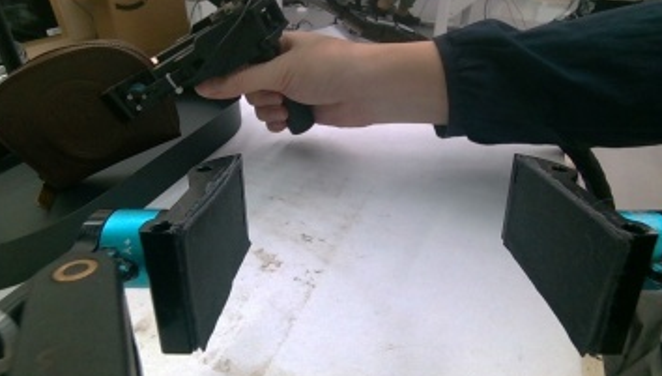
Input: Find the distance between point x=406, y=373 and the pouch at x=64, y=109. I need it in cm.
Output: I get 25.7 centimeters.
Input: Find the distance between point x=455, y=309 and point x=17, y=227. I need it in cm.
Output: I get 28.1 centimeters.
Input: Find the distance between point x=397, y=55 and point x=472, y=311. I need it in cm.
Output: I get 18.5 centimeters.
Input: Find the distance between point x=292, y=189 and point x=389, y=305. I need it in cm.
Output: I get 12.6 centimeters.
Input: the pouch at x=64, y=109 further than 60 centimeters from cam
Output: No
